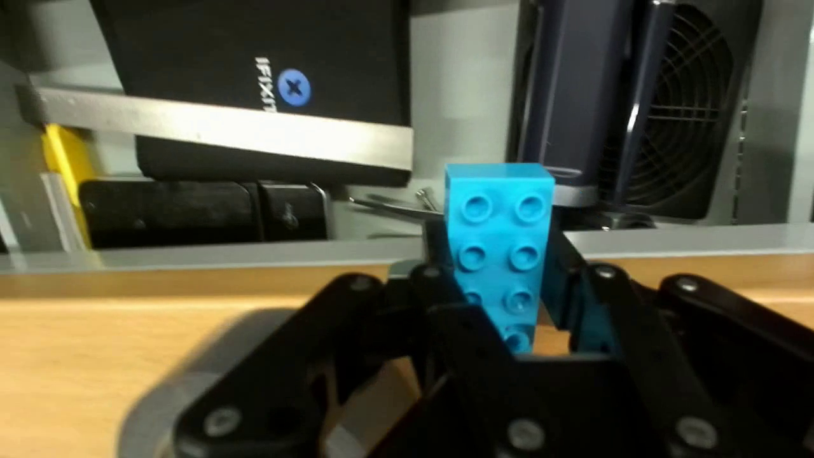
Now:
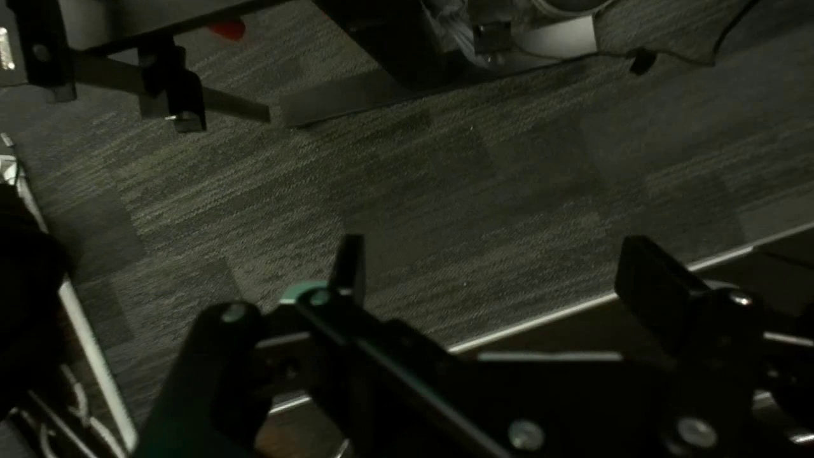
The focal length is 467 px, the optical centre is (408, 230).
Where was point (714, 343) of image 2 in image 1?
on the gripper
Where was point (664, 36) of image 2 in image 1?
out of view
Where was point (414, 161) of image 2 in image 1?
out of view
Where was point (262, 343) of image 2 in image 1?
on the gripper
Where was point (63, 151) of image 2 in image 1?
out of view
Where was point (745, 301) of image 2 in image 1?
on the gripper
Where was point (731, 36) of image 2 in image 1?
out of view
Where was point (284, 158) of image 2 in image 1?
out of view
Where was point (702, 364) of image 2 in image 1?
on the gripper
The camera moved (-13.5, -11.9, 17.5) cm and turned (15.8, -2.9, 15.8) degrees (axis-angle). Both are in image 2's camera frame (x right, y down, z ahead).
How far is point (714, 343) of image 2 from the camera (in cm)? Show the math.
In image 1: it moves with the camera, so can't triangulate
Depth ~ 9.1 cm
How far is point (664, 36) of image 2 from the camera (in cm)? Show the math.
In image 1: out of view, so can't triangulate
Depth ~ 110.6 cm
